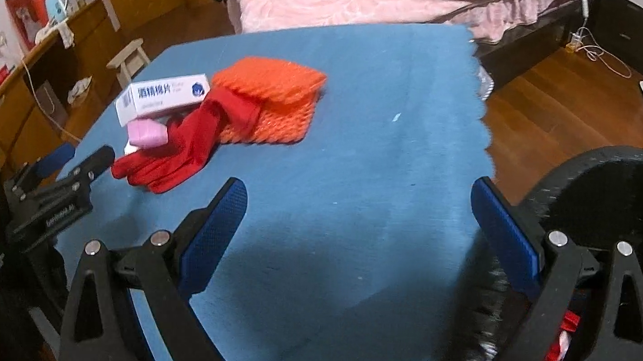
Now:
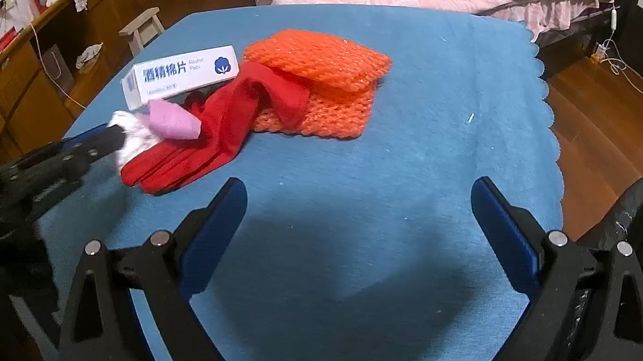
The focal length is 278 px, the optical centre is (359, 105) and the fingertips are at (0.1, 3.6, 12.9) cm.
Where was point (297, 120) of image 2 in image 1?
[249, 131]
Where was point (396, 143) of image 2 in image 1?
[330, 143]
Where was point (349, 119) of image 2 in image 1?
[289, 126]
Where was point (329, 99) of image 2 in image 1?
[277, 112]
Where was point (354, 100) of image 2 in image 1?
[296, 111]
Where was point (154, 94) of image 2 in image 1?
[147, 108]
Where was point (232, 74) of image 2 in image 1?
[204, 97]
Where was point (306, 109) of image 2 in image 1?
[257, 121]
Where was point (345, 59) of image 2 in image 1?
[284, 79]
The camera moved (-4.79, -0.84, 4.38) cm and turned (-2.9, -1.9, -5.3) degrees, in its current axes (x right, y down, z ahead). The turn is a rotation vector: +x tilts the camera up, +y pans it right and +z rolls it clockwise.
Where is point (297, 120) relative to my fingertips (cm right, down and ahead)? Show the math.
In image 1: (249, 131)
Lens distortion: too large to triangulate
Depth ≈ 19.9 cm
Right of the camera = (x − centre x) × depth ÷ focal length = (297 − 359) × 19.9 ÷ 278 = -4.4 cm
Down from the camera = (y − centre y) × depth ÷ focal length = (120 − 105) × 19.9 ÷ 278 = 1.1 cm
Offset = (right, down, depth) − fingertips = (-4.4, 1.1, 19.9) − (0.1, 3.6, 12.9) = (-4.5, -2.5, 7.0) cm
If I closed now, would that point be between the fingertips? no
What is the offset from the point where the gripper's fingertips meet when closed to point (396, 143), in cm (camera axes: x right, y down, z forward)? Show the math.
In image 1: (330, 143)
Lens distortion: small
With the camera's turn undone = (330, 143) rotated by (2.9, 1.9, 5.3) degrees = (337, 126)
Disparity in x = 337 − 396 = -59 px
Pixels from centre = 337 − 359 = -22 px
Depth = (focal length × move right − pixels from centre × move ahead) ÷ disparity = (278 × (-4.79) − (-22) × 4.38) ÷ (-59) = (-1331.62 − (-96.36)) ÷ (-59) = -1235.26 ÷ (-59) = 20.9 cm
Right of the camera = (x − centre x) × depth ÷ focal length = (396 − 359) × 20.9 ÷ 278 = 2.8 cm
Down from the camera = (y − centre y) × depth ÷ focal length = (143 − 105) × 20.9 ÷ 278 = 2.9 cm
Offset = (right, down, depth) − fingertips = (2.8, 2.9, 20.9) − (0.1, 3.6, 12.9) = (2.7, -0.7, 8.0) cm
If I closed now, would that point be between the fingertips? no
